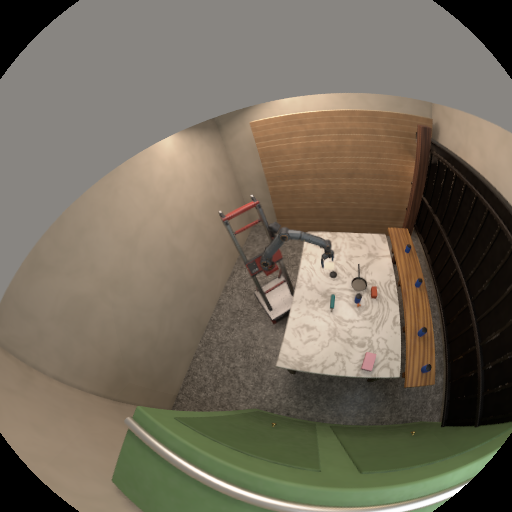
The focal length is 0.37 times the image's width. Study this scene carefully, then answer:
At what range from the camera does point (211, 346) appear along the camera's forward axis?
2.523 meters

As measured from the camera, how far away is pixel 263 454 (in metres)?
0.429

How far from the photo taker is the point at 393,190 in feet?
7.608

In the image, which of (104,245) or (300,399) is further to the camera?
(300,399)

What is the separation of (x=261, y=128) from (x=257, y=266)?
6.626 feet

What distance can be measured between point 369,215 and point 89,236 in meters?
3.861

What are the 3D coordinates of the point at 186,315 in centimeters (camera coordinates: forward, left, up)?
(237.3, 95.7, -82.0)

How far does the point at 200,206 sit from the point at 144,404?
2824 mm

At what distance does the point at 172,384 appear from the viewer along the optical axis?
199.7 cm

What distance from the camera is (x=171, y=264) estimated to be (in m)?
2.127

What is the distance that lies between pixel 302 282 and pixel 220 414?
153.1 cm

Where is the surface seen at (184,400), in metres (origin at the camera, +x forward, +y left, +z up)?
(1.973, 1.017, -2.056)

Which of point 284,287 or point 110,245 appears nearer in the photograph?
point 110,245

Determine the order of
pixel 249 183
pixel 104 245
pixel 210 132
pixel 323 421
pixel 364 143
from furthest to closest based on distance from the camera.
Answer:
pixel 249 183 → pixel 210 132 → pixel 364 143 → pixel 323 421 → pixel 104 245

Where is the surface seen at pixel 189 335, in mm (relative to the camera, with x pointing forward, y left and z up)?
(2411, 955, -1142)

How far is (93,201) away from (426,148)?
3337 millimetres

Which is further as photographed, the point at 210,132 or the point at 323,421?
the point at 210,132

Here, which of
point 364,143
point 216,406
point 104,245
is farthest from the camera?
point 364,143

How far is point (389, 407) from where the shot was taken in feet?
4.146

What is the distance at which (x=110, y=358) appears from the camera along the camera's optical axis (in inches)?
49.71

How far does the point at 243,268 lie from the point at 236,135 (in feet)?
7.911

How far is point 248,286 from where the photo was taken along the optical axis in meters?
3.131

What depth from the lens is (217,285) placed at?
3067 mm
